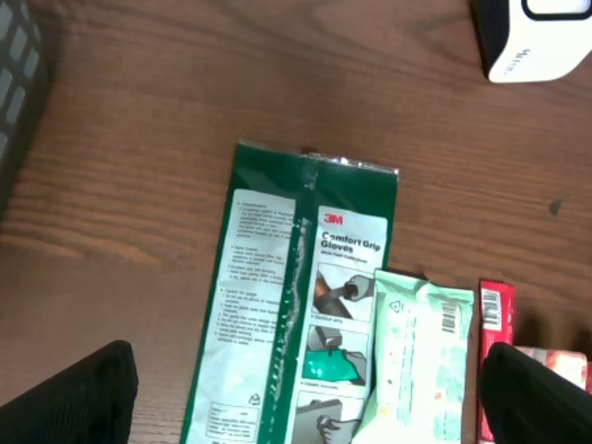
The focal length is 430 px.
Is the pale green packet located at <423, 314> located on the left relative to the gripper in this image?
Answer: no
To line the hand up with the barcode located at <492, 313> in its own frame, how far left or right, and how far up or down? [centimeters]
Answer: right 15.4 centimetres, down 15.4 centimetres
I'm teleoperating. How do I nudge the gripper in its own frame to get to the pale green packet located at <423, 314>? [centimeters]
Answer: right 9.1 centimetres, down 14.1 centimetres, forward 19.0 centimetres
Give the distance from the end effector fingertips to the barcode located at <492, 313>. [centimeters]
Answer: roughly 30.0 centimetres
